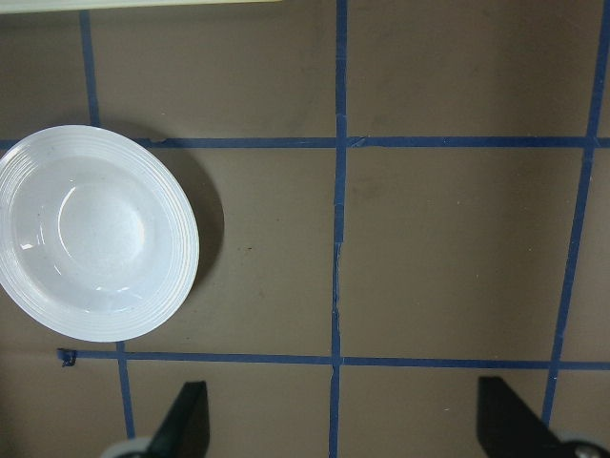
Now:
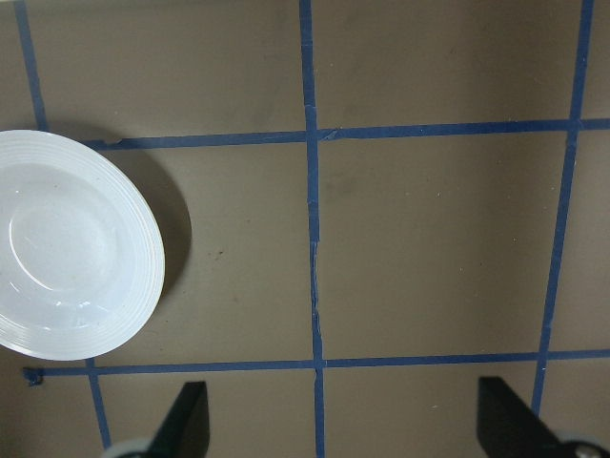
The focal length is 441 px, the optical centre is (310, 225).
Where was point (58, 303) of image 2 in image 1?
[98, 288]
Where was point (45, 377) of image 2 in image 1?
[77, 359]
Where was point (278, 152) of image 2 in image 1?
[309, 156]
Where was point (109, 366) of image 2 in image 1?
[137, 352]
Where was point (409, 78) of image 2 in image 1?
[435, 93]
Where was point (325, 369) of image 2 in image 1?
[342, 366]
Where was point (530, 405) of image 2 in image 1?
[539, 412]
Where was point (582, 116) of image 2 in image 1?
[598, 135]
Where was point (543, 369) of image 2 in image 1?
[554, 379]
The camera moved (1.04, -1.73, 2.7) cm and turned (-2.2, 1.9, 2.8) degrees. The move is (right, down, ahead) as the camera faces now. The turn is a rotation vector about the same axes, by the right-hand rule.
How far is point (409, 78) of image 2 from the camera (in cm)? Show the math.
In image 1: (435, 93)
Lens distortion: small
Without the rotation = (435, 93) rotated by (2.2, -1.9, -2.8) degrees = (414, 70)
Shift in y = 70 − 78 = -8 px, too small to triangulate
Depth by eye ≈ 38.7 cm
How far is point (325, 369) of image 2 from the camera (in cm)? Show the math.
In image 1: (342, 366)
Lens distortion: small
Without the rotation = (342, 366) rotated by (2.2, -1.9, -2.8) degrees = (333, 346)
Shift in y = 346 − 369 = -23 px
Pixels from centre = 346 − 225 = 121 px
Depth = (focal length × move down − pixels from centre × move ahead) ÷ shift = (441 × (-1.73) − 121 × 2.7) ÷ (-23) = (-762.93 − 326.7) ÷ (-23) = -1089.63 ÷ (-23) = 47.4 cm
